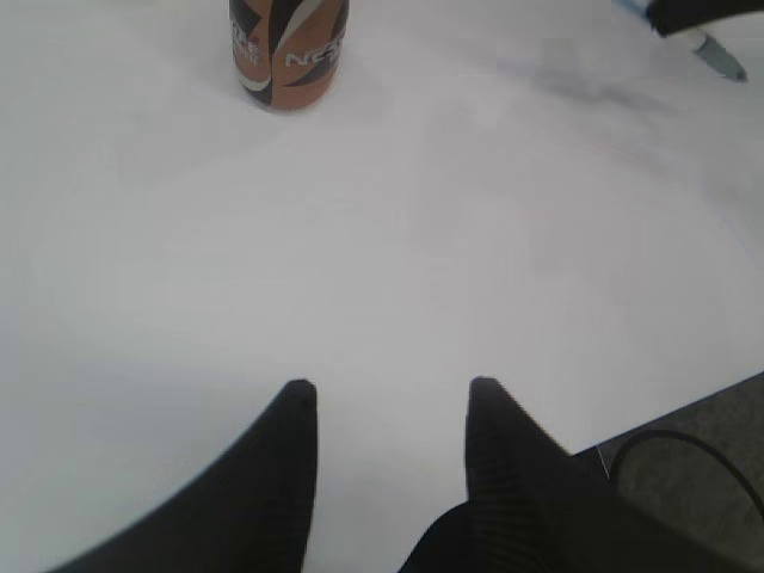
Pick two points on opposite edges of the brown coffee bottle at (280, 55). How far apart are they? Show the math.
Real size ≈ 5.4 cm
Endpoints: (233, 55), (339, 55)
Apparent size = 339 - 233 = 106 px
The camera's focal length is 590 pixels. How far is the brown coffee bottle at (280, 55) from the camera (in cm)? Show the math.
Depth = focal length × real size / apparent size = 590 × 5.4 / 106 = 30.1 cm
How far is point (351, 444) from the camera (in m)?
0.319
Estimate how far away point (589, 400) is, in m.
0.352
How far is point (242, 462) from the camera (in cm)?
8.6
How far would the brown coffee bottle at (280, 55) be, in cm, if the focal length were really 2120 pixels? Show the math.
Depth = focal length × real size / apparent size = 2120 × 5.4 / 106 = 108.0 cm
